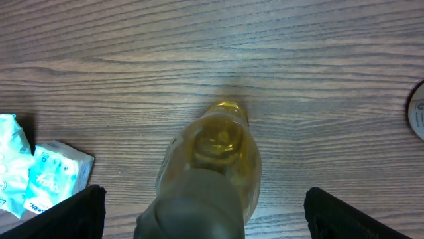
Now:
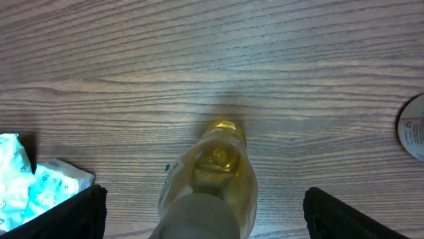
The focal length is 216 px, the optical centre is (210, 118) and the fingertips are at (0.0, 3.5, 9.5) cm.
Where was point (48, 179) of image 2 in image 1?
[47, 160]
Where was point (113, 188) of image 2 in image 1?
[113, 171]
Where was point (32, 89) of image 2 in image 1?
[28, 69]
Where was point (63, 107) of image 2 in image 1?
[61, 87]
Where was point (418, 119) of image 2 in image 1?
out of view
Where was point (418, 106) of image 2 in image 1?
out of view
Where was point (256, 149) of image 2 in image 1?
[259, 131]
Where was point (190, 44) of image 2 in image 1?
[191, 21]
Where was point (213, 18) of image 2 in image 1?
out of view
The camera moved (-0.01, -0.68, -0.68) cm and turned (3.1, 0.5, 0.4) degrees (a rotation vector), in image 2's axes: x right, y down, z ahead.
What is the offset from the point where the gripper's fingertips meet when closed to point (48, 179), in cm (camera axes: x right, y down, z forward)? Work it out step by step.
Same point in image 1: (47, 160)
Lens distortion: small
With the camera's turn undone = (47, 160) rotated by (-3.1, -0.5, -0.4) degrees = (42, 174)
Disparity in x = 42 − 48 = -6 px, too small to triangulate
Depth ≈ 21.6 cm
Right of the camera ≈ -16.5 cm
Down from the camera ≈ 6.2 cm
Offset = (right, down, depth) − fingertips = (-16.5, 6.2, 21.6) − (0.0, 3.5, 9.5) = (-16.5, 2.7, 12.1) cm
Would closing now pinch that exact spot? no
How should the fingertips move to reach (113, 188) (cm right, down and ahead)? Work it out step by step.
Same point in image 1: (113, 171)
Lens distortion: small
With the camera's turn undone = (113, 171) rotated by (-3.1, -0.5, -0.4) degrees = (110, 185)
Disparity in x = 110 − 113 = -3 px, too small to triangulate
Depth ≈ 23.8 cm
Right of the camera = (x − centre x) × depth / focal length = (113 − 210) × 23.8 / 216 = -10.7 cm
Down from the camera = (y − centre y) × depth / focal length = (188 − 118) × 23.8 / 216 = 7.7 cm
Offset = (right, down, depth) − fingertips = (-10.7, 7.7, 23.8) − (0.0, 3.5, 9.5) = (-10.7, 4.2, 14.3) cm
Would closing now pinch that exact spot? no
